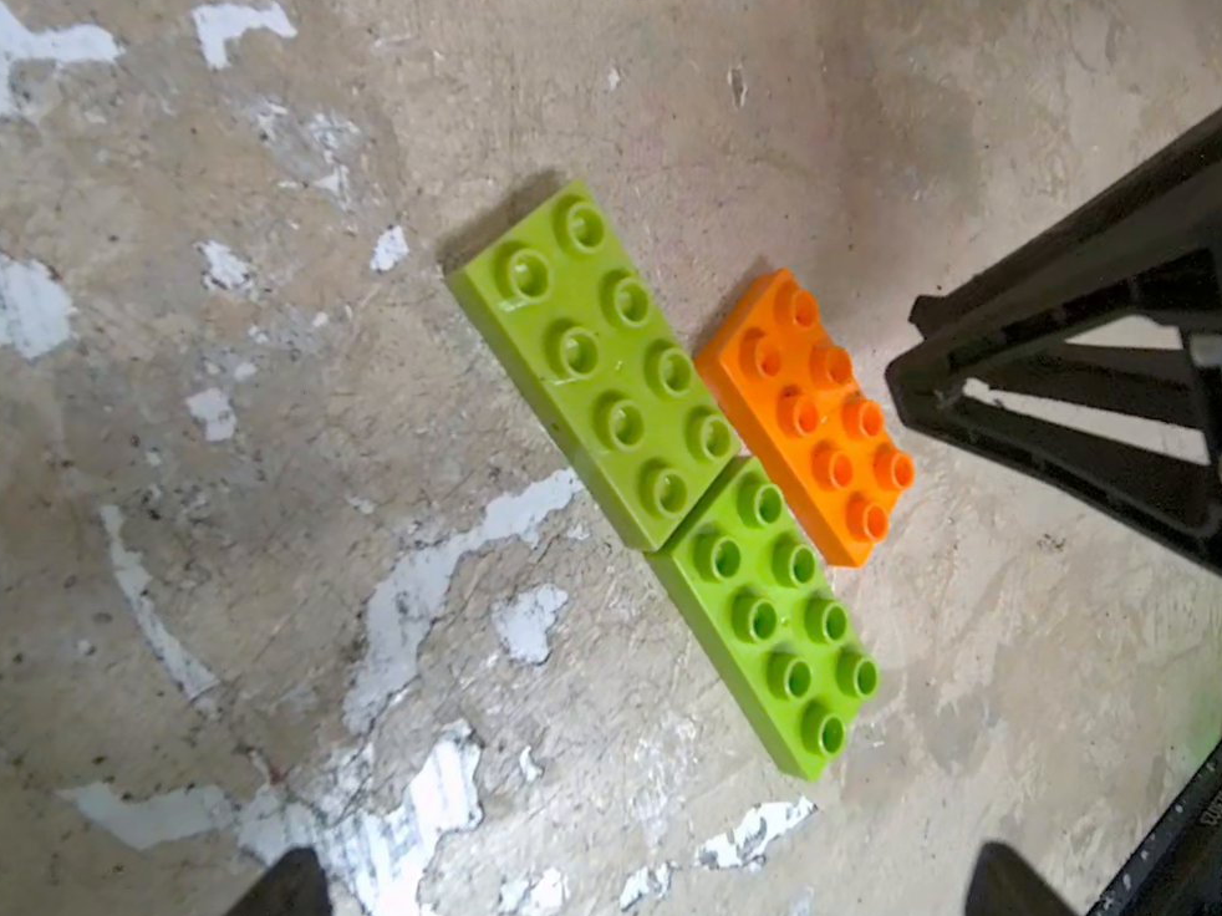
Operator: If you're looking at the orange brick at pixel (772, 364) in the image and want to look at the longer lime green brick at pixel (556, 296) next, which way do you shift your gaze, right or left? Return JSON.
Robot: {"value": "left"}
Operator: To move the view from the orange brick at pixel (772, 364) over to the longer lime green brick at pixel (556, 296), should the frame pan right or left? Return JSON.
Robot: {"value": "left"}
